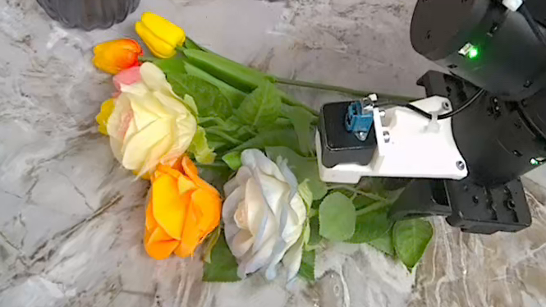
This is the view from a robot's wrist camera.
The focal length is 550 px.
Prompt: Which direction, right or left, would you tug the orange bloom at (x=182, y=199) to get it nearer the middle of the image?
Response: Right.

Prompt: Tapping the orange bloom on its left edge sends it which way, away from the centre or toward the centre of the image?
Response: Toward the centre.

